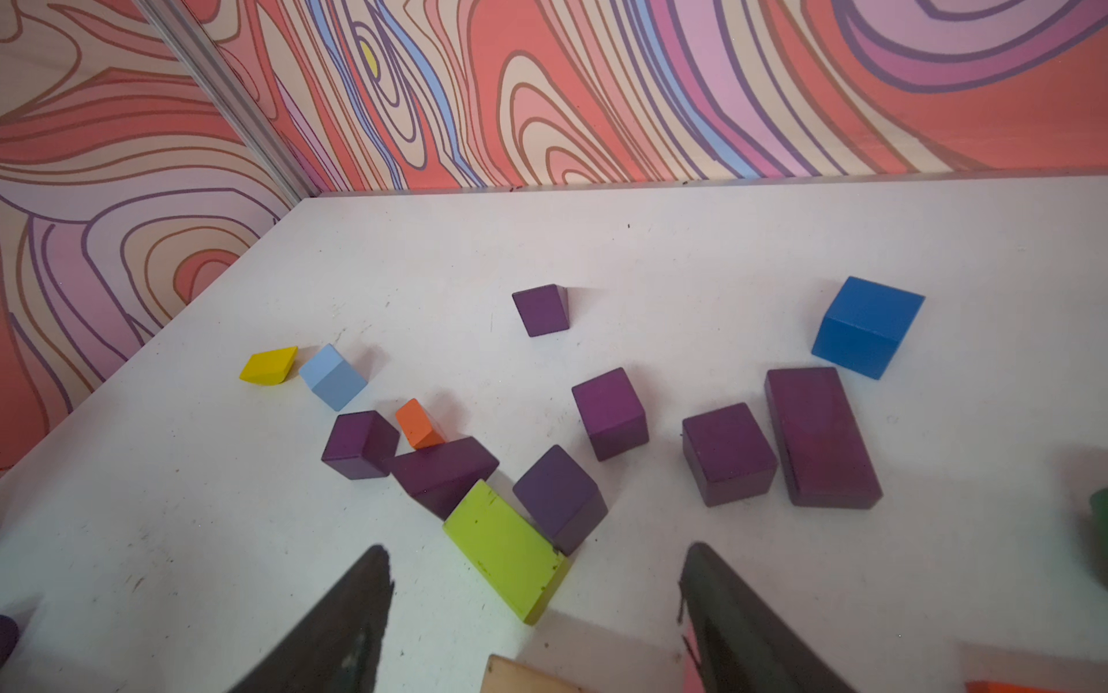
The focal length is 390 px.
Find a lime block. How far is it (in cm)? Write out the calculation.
Position in the image: (510, 549)
Edges: (456, 508), (551, 596)
Apparent size = √((551 - 456)² + (596 - 508)²) = 129 px
Actual size ≈ 6.2 cm
Distance from the camera = focal length · actual size / apparent size = 390 · 6.2 / 129 = 18.7 cm
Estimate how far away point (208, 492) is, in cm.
29.1
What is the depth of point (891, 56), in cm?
25.4
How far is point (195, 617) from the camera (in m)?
0.232
